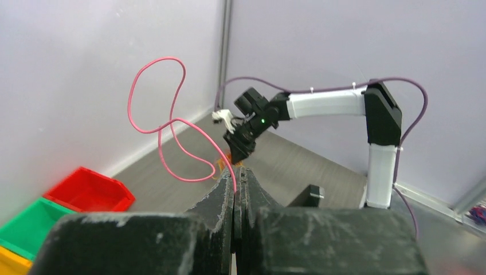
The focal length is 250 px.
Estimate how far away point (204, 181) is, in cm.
82.6
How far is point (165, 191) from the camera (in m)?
0.775
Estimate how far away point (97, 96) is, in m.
0.678
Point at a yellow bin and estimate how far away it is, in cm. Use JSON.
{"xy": [15, 263], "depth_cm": 51.1}
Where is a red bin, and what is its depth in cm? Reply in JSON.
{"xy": [88, 192], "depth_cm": 73.2}
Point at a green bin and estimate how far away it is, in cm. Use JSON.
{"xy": [24, 232], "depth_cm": 59.5}
